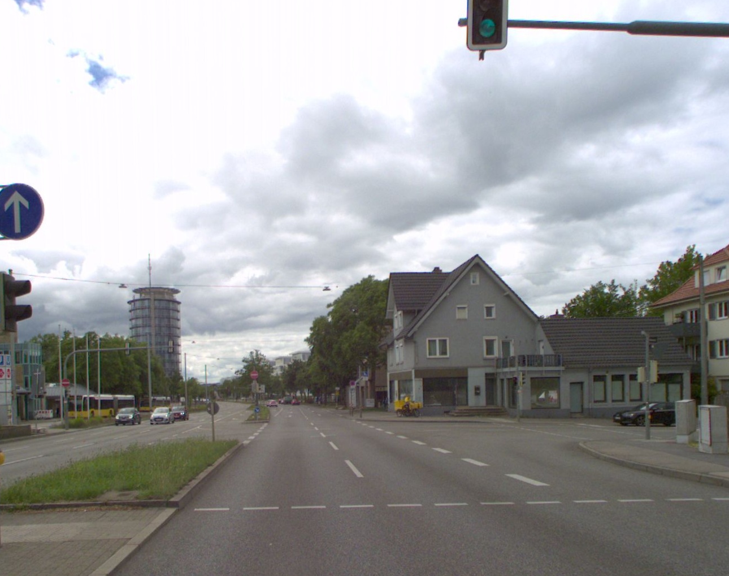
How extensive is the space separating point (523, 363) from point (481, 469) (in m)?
28.4

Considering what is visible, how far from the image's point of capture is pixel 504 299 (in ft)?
145

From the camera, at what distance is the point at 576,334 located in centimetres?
4223

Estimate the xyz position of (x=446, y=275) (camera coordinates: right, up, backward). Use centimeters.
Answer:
(667, 77, -4921)

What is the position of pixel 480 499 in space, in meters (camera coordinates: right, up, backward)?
(1.74, -3.16, -8.15)

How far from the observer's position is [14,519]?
6.23 m

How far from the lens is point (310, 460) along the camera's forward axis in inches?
521

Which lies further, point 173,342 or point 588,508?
point 173,342

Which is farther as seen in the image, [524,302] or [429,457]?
[524,302]

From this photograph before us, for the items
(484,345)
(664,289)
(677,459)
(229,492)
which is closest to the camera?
(229,492)

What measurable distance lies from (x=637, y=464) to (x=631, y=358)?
3081 centimetres

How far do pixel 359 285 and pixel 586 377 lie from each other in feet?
96.1

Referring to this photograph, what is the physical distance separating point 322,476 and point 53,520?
5.29 metres

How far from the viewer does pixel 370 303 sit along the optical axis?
59756mm

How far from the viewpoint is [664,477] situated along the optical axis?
420 inches

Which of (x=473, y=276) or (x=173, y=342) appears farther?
(x=473, y=276)

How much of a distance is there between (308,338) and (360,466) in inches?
1963

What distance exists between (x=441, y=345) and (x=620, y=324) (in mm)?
12914

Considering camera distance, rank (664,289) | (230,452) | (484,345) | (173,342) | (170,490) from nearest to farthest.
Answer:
(170,490) < (230,452) < (173,342) < (484,345) < (664,289)

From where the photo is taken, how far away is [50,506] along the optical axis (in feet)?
22.6

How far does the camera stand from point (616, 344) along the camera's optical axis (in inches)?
1645

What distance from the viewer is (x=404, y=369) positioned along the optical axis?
150ft

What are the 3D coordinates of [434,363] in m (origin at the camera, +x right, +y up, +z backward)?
(5.13, -5.79, -42.49)
